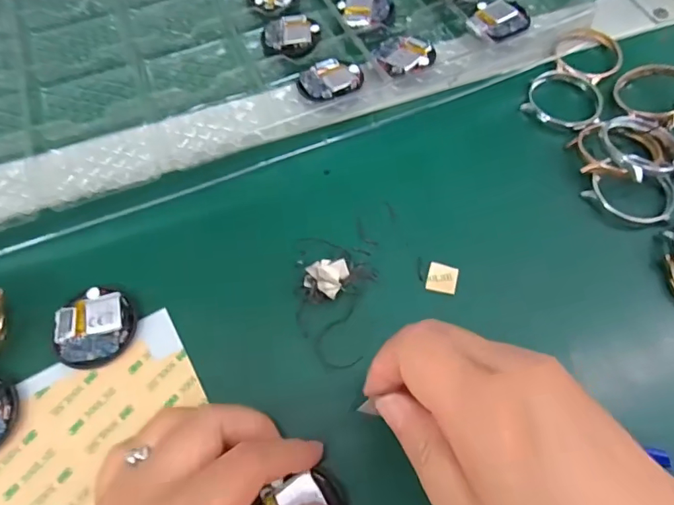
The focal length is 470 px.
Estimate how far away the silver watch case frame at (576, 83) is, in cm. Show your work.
Edge pixels: (528, 87), (600, 116)
Physical span ~ 5.0 cm
Span in pixels = sqrt((600 - 528)**2 + (116 - 87)**2) = 78 px
Depth = focal length * physical span / span in pixels = 470 * 5.0 / 78 = 30.1 cm
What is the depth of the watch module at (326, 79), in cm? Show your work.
Edge pixels: (298, 89), (359, 67)
Physical span ~ 4.2 cm
Span in pixels = sqrt((359 - 298)**2 + (89 - 67)**2) = 65 px
Depth = focal length * physical span / span in pixels = 470 * 4.2 / 65 = 30.4 cm
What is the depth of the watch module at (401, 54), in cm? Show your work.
Edge pixels: (378, 63), (432, 45)
Physical span ~ 3.7 cm
Span in pixels = sqrt((432 - 378)**2 + (63 - 45)**2) = 57 px
Depth = focal length * physical span / span in pixels = 470 * 3.7 / 57 = 30.5 cm
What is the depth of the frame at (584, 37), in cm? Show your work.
Edge pixels: (554, 55), (623, 56)
Physical span ~ 4.7 cm
Span in pixels = sqrt((623 - 554)**2 + (56 - 55)**2) = 69 px
Depth = focal length * physical span / span in pixels = 470 * 4.7 / 69 = 32.0 cm
